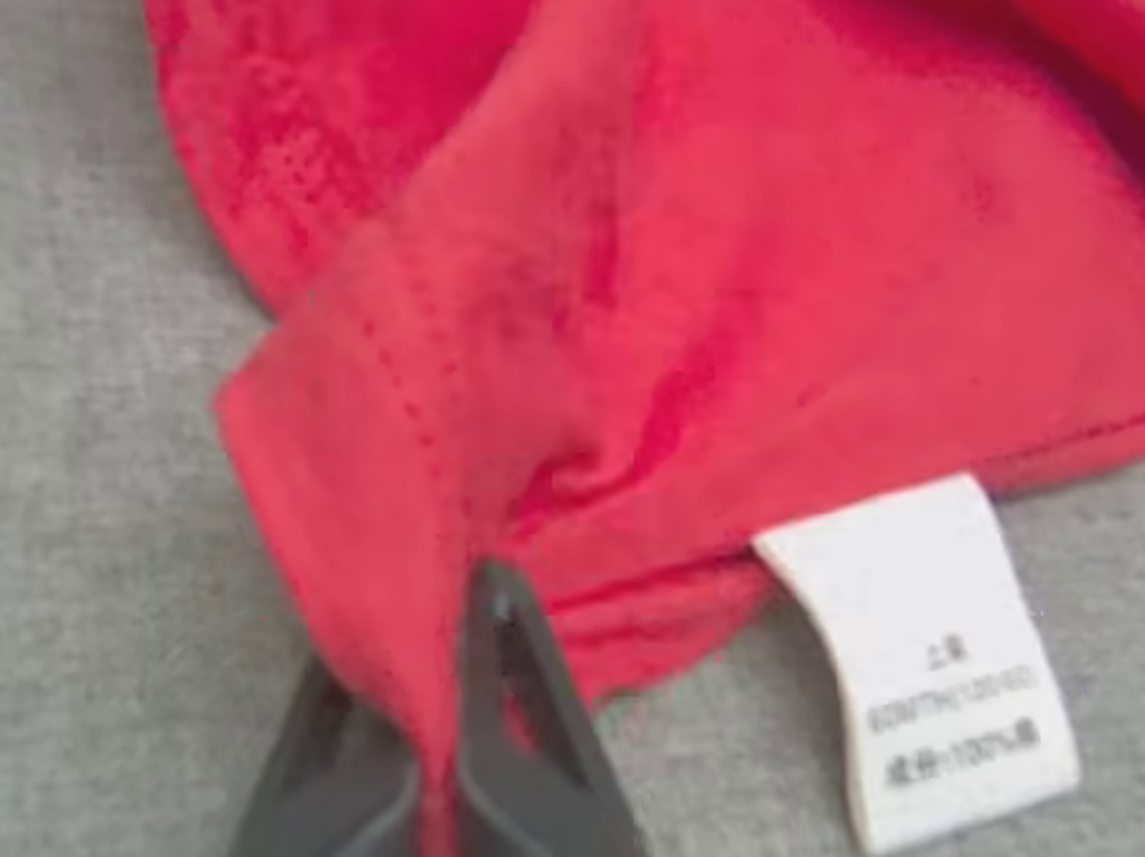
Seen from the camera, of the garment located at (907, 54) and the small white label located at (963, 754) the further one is the garment.
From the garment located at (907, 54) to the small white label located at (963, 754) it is 0.11 m.
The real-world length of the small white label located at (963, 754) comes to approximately 0.03 m.
